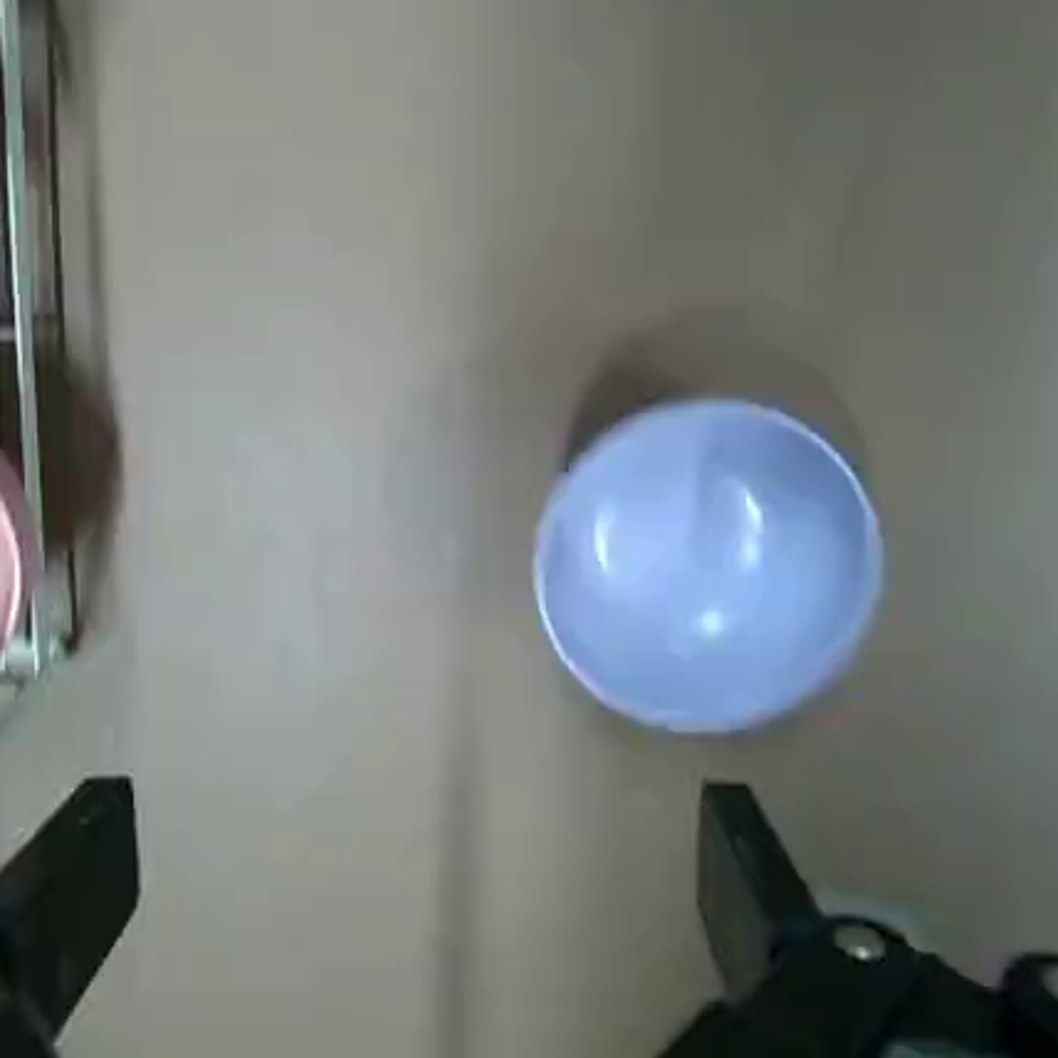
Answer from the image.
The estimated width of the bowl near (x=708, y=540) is 13.8 centimetres.
